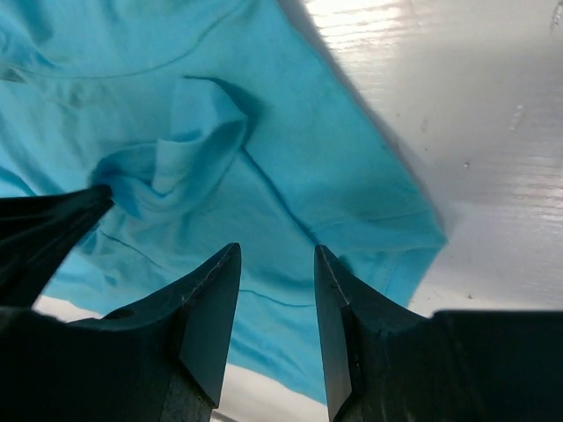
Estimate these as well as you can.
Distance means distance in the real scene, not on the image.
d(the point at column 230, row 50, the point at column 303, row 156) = 0.06 metres
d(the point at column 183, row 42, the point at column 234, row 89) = 0.03 metres
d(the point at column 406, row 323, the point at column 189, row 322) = 0.05 metres
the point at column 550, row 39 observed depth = 0.11 metres
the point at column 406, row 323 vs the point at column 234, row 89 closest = the point at column 406, row 323
